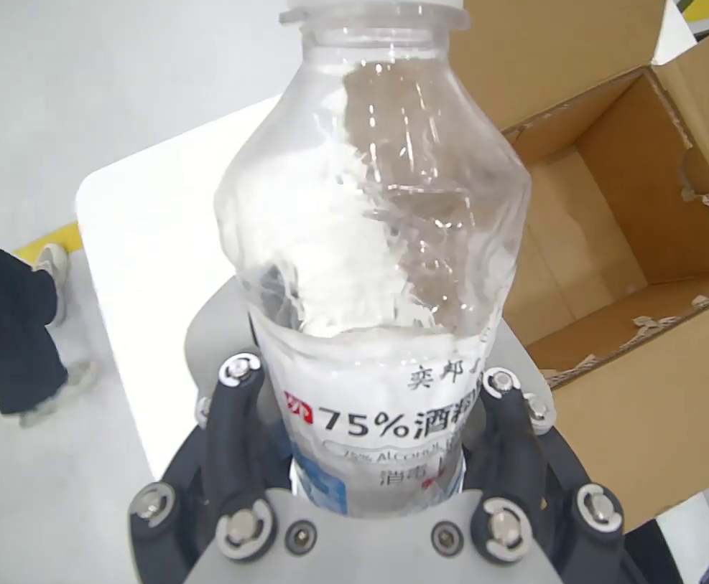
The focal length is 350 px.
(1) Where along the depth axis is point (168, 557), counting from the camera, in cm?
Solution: approx. 6.5 centimeters
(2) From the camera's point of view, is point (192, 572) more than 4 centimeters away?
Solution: yes
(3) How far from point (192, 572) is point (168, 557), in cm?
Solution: approx. 1.5 centimeters
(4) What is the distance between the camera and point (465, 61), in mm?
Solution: approx. 263 millimeters
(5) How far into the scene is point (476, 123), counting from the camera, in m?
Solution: approx. 0.071 meters
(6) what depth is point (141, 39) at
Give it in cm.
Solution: approx. 125.0 centimeters
